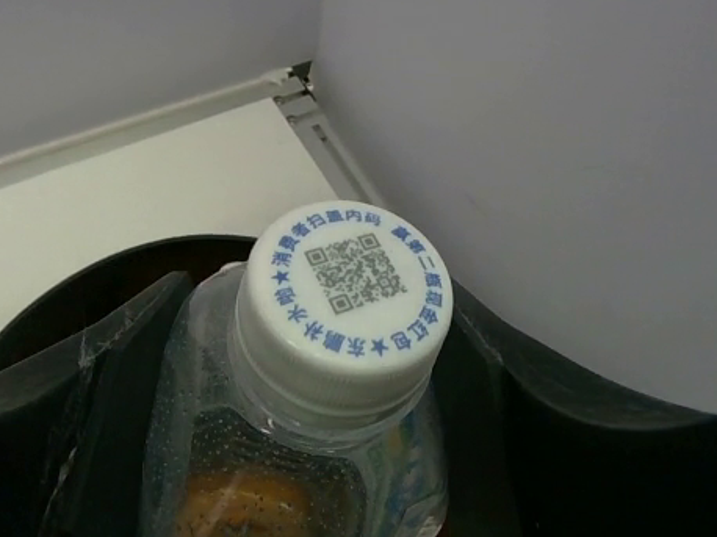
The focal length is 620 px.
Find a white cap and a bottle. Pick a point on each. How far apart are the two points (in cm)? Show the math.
White cap: pixel (345, 293), depth ≈ 9.5 cm
Bottle: pixel (296, 448), depth ≈ 10.4 cm
Difference in the image plane ≈ 2.8 cm
Depth difference = 10.4 − 9.5 = 0.9 cm
Distance = √(difference in the image plane² + depth difference²) = √(2.8² + 0.9²) = 2.9 cm
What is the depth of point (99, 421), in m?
0.086
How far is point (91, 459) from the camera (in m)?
0.083
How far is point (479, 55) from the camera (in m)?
0.450
